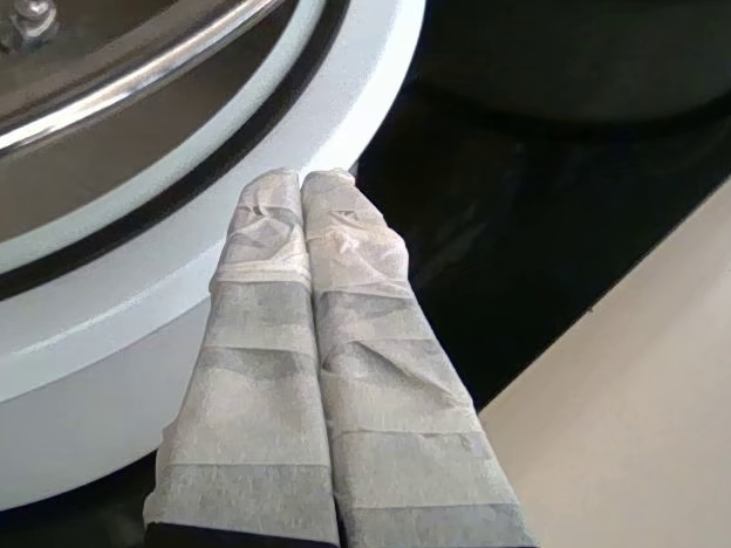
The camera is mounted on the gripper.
| the spot at 565,211 distance to camera | 35.4 centimetres. |
| the spot at 425,73 depth value | 38.9 centimetres. |
| closest between the spot at 170,122 and the spot at 156,375 | The spot at 156,375. |
| distance between the spot at 565,211 and the spot at 425,73 | 9.9 centimetres. |
| camera-nearest of the spot at 73,289 and the spot at 634,449 | The spot at 73,289. |
